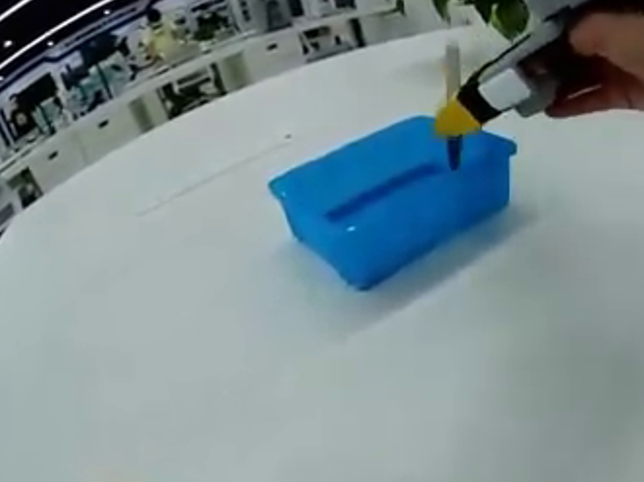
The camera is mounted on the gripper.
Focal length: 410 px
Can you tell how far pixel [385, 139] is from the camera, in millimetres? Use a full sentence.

The depth of pixel [385, 139] is 367 mm.

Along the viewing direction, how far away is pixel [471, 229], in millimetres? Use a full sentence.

From where the picture was taken, pixel [471, 229] is about 303 mm away.

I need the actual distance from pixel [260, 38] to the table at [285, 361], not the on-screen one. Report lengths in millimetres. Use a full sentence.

As the crow flies, pixel [260, 38] to the table at [285, 361] is 2727 mm.

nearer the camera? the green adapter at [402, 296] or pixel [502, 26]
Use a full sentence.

I can't see the green adapter here.

